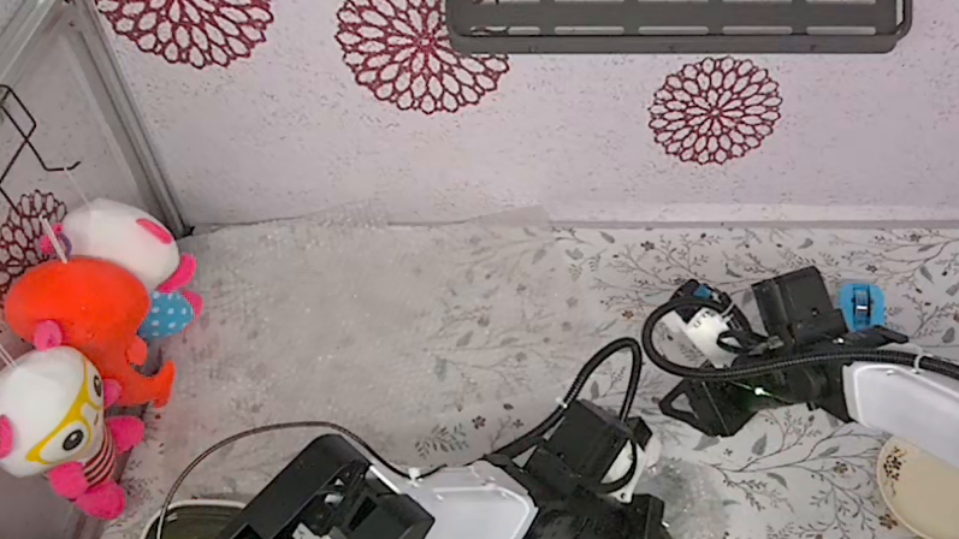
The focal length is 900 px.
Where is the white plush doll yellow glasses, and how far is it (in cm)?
(43, 412), 81.4 cm
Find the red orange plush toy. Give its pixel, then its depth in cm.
(88, 306), 89.8 cm
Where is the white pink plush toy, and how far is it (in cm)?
(126, 235), 96.1 cm
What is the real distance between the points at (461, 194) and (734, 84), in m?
0.398
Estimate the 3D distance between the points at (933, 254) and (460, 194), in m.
0.655
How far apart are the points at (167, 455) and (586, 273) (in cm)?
55.7
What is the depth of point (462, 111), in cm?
114.4
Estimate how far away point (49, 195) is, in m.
0.988
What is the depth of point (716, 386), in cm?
86.3
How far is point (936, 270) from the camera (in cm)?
120.4
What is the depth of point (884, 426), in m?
0.684
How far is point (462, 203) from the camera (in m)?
1.261
